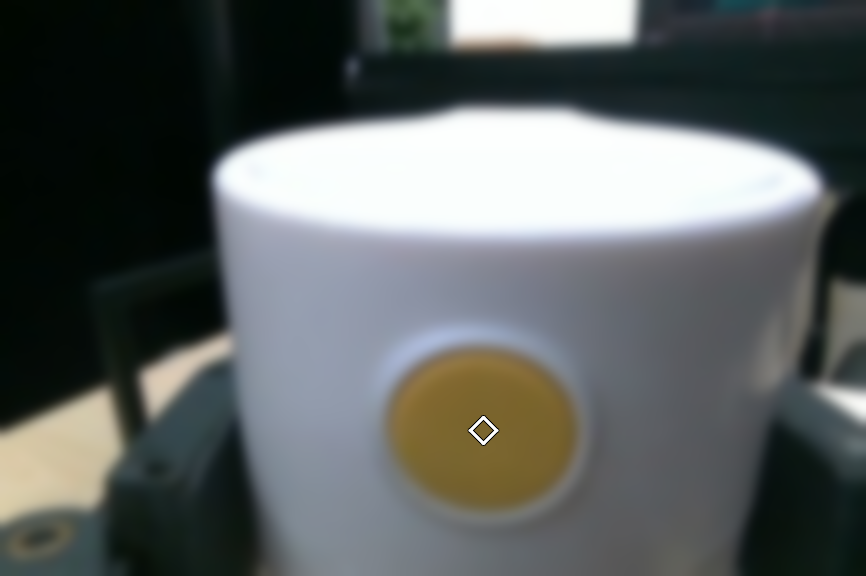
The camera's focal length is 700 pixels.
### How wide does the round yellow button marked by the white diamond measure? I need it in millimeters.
The round yellow button marked by the white diamond: about 14mm.

